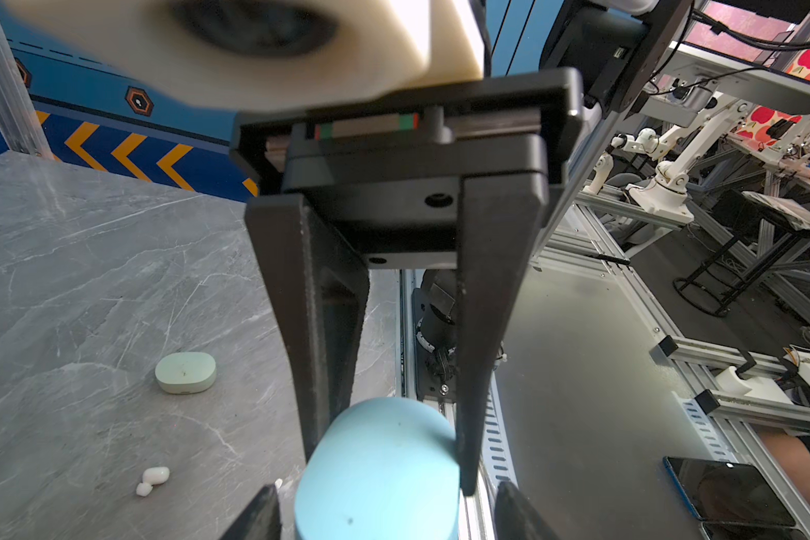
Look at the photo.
In the wrist camera, up or down from the end effector centerline, how far is the pale blue oval charging case at x=378, y=492, in millimeters?
Answer:
11 up
If I wanted my jaws lined up with the pale blue oval charging case at x=378, y=492, how far would I slide sideways, in millimeters?
Answer:
3 to the left
